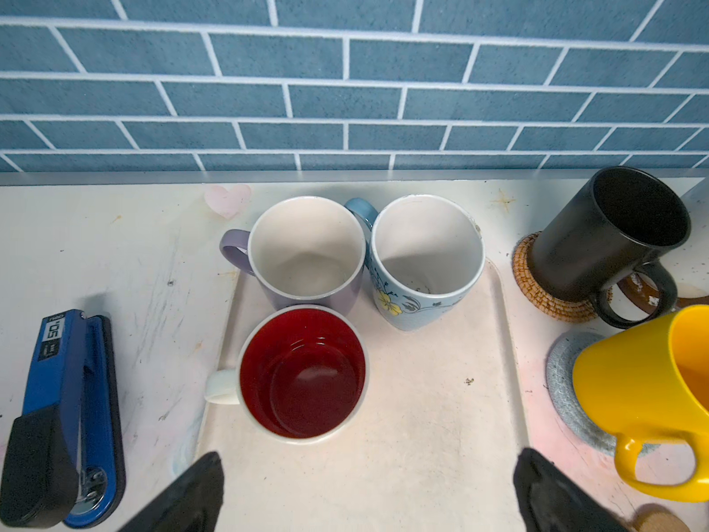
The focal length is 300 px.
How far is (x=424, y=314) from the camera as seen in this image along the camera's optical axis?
21.9cm

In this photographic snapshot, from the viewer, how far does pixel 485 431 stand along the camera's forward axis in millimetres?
247

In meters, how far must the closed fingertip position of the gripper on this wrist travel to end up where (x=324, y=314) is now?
0.131

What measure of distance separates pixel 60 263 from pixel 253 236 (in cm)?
24.1

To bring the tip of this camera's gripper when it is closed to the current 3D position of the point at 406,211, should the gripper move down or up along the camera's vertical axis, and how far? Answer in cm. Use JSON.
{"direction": "up", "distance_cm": 9.7}

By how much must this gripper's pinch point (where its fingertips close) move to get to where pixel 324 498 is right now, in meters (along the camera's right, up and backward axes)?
(-0.027, -0.112, -0.133)

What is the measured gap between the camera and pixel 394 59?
311 mm

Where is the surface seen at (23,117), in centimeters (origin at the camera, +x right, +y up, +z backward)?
(-34.9, 14.6, -34.7)

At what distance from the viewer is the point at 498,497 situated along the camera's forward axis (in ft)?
0.733

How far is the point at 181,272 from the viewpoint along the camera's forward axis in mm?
318

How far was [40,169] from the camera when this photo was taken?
40.3cm

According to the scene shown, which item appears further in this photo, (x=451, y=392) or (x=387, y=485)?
(x=451, y=392)

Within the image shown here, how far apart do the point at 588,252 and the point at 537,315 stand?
8.0 centimetres

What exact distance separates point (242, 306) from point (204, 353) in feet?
0.170

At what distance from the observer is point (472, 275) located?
0.667ft

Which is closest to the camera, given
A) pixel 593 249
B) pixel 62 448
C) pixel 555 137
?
pixel 62 448

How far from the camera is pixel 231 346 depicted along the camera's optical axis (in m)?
0.280

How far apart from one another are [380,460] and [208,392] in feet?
0.470

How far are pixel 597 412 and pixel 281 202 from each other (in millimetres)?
307

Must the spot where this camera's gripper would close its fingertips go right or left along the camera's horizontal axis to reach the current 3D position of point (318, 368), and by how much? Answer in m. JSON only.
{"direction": "left", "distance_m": 0.035}

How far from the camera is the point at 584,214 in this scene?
24.6 cm

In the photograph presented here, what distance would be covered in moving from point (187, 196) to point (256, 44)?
0.560 ft

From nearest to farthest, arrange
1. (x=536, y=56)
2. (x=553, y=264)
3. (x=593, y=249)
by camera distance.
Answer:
(x=593, y=249)
(x=553, y=264)
(x=536, y=56)

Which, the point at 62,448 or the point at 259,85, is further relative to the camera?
the point at 259,85

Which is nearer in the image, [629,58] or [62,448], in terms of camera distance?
[62,448]

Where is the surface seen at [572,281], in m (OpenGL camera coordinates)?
(0.213, -0.015, -0.280)

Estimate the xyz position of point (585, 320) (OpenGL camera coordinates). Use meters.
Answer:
(0.242, -0.054, -0.298)
